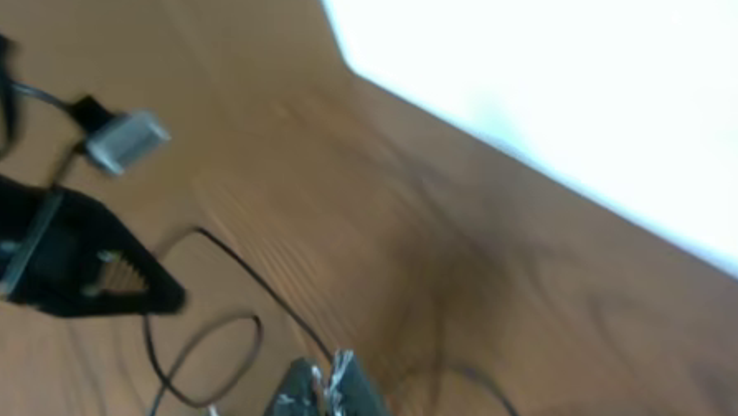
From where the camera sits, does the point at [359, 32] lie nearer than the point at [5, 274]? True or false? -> False
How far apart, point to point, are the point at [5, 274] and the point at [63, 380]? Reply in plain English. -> Straight line: 494 mm.
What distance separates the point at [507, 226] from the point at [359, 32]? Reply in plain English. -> I get 412 mm.
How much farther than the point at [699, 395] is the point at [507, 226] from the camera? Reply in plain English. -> By about 168 mm.
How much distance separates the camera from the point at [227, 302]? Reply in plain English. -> 664 mm from the camera.
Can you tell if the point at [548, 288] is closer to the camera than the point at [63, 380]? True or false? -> True
